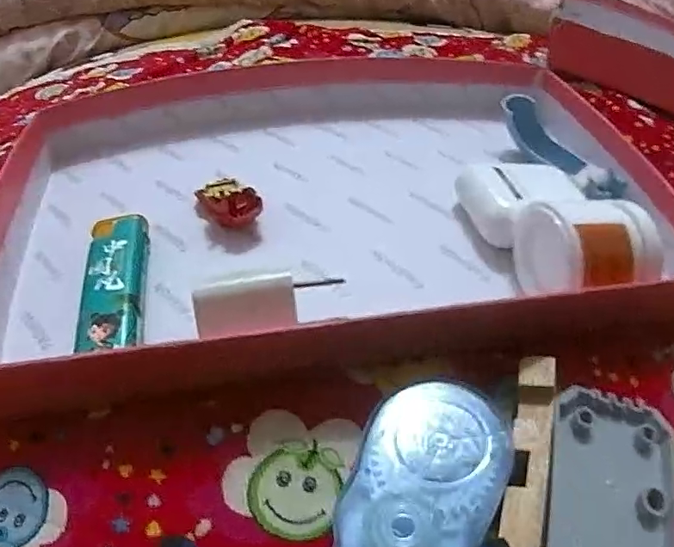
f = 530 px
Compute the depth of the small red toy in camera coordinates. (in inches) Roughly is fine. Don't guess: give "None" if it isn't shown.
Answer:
8
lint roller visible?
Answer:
no
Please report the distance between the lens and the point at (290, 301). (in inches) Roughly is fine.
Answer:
6
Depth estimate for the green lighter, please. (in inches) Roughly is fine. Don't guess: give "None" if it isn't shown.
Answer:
7
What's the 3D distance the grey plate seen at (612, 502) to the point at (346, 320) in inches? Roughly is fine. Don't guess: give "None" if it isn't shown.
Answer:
4
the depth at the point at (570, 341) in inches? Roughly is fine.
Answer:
7
